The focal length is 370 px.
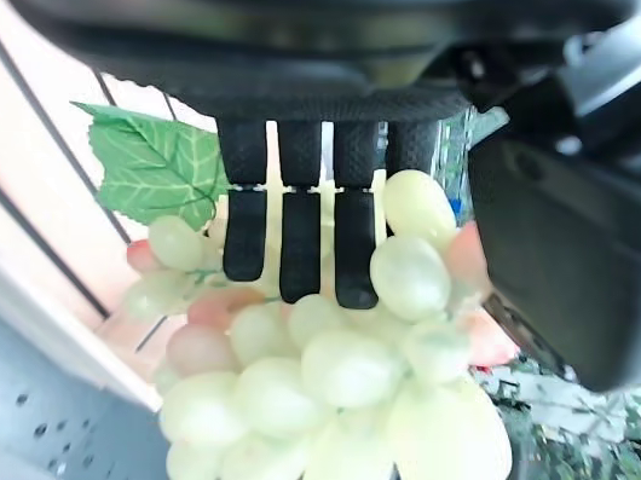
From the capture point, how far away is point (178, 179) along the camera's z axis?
0.123 meters

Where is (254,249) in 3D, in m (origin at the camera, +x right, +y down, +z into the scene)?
(-0.019, 0.002, 0.108)

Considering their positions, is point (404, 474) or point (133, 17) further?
point (404, 474)

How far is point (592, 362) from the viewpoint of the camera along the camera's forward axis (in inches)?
2.60

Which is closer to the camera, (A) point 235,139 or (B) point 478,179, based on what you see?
(B) point 478,179

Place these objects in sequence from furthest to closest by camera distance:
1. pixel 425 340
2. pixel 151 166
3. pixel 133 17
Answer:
pixel 151 166, pixel 425 340, pixel 133 17

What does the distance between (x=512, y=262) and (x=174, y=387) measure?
90 mm

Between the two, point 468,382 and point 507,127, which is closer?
point 507,127

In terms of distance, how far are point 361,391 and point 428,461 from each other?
2.0 centimetres

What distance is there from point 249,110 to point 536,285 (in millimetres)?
65

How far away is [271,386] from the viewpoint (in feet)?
0.291

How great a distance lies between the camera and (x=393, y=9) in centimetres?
4.6

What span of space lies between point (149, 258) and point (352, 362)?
0.069 meters

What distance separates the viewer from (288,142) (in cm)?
9.7

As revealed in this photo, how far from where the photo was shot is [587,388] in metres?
0.070

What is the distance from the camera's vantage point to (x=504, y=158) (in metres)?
0.062

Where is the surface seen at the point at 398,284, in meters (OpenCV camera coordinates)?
(0.019, 0.010, 0.087)

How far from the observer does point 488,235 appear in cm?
7.4

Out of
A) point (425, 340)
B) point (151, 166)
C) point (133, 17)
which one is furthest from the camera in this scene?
point (151, 166)

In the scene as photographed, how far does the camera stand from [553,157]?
0.182ft

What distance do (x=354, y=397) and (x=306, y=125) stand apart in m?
0.067

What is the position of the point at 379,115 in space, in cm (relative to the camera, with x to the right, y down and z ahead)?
(1.2, -2.5, 7.2)
